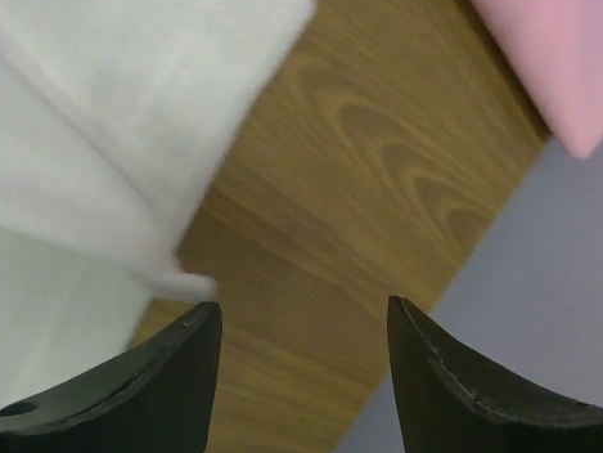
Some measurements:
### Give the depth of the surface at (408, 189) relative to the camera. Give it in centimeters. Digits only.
21.4

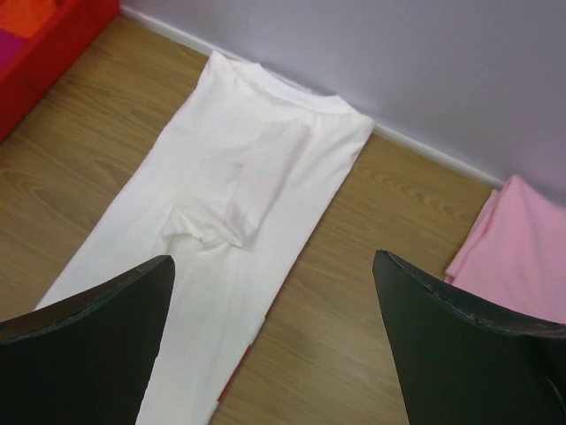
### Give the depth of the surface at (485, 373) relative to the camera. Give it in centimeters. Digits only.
6.7

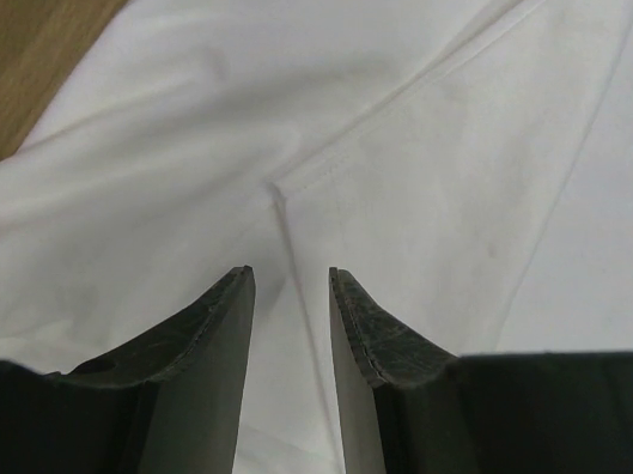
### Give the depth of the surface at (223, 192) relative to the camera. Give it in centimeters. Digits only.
16.4

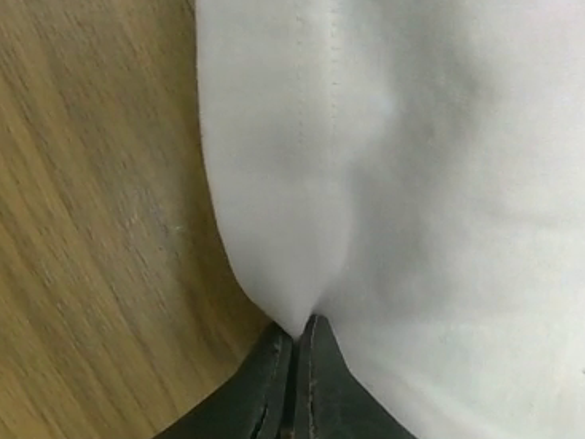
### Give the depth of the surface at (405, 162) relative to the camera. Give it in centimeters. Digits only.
14.2

